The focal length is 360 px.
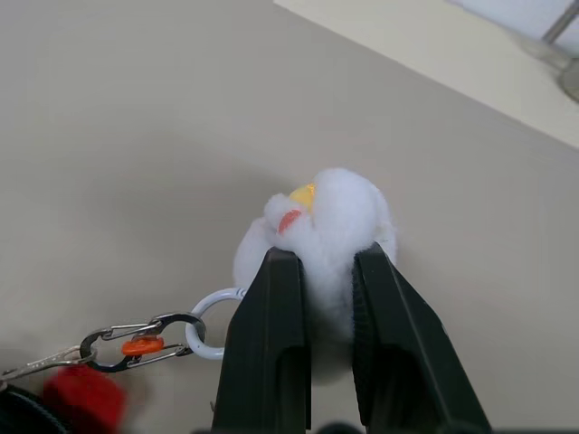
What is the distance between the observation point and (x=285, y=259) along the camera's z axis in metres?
0.075

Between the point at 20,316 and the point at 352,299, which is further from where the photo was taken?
the point at 20,316

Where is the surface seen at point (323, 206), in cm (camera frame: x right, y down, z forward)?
(0.9, -0.2, 8.3)

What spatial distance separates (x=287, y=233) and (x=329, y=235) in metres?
0.010

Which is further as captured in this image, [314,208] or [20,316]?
[20,316]

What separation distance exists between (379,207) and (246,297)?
0.043m

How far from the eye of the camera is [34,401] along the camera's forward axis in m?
0.109

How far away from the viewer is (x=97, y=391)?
116mm

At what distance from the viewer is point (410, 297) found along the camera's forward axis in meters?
0.066

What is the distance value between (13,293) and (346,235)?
5.08 inches

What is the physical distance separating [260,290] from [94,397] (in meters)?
0.087

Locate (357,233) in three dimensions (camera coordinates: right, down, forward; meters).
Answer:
(0.016, 0.004, 0.078)

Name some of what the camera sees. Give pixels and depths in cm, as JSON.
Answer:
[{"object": "white fluffy charm", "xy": [330, 221], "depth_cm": 8.0}]

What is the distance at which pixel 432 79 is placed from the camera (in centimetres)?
29.0

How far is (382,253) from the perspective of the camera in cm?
7.6

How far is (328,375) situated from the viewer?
0.080 metres

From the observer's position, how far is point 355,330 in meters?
0.071

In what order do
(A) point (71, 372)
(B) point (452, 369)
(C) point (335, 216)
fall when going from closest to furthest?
1. (B) point (452, 369)
2. (C) point (335, 216)
3. (A) point (71, 372)
